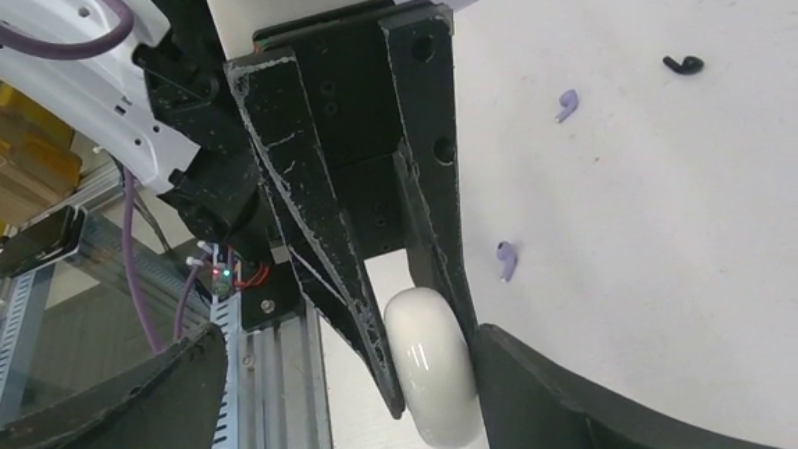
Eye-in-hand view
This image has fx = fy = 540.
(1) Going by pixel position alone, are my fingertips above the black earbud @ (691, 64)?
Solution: no
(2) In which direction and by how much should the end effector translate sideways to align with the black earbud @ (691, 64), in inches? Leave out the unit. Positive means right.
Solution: 11.0
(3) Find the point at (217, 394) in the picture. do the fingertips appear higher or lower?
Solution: higher
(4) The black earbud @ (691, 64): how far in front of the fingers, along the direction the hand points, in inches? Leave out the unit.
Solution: 13.0
